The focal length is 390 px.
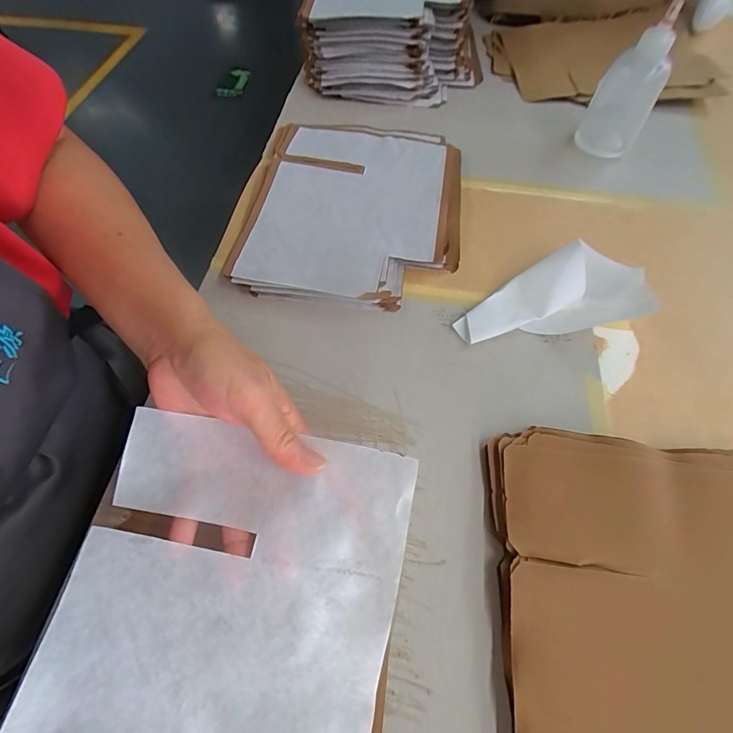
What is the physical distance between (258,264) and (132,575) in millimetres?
253

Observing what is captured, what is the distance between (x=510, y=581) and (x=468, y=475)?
7.4 cm

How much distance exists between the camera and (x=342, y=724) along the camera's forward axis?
21.8 centimetres

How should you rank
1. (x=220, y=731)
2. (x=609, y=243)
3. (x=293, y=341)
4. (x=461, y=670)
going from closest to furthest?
(x=220, y=731) < (x=461, y=670) < (x=293, y=341) < (x=609, y=243)

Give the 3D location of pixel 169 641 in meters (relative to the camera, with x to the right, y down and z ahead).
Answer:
(-0.107, 0.150, 0.214)

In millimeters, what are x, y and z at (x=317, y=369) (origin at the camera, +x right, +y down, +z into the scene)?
(-42, 2, 333)

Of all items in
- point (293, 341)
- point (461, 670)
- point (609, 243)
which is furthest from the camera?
point (609, 243)

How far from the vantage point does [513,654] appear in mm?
233

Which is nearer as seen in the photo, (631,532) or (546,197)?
(631,532)

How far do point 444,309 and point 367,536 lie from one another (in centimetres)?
21.6

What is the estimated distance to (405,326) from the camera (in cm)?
35.8

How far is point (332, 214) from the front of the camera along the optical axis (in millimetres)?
398

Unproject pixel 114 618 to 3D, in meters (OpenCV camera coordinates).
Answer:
(-0.137, 0.136, 0.213)

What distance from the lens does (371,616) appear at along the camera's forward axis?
0.226 meters

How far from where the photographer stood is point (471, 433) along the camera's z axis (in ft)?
1.016

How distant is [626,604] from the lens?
239 millimetres

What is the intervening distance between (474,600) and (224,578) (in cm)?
15.8

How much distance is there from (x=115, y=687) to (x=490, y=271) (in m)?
0.406

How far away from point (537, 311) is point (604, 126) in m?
0.306

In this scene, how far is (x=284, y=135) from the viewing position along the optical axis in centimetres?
45.7

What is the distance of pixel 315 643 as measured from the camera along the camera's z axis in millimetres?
224
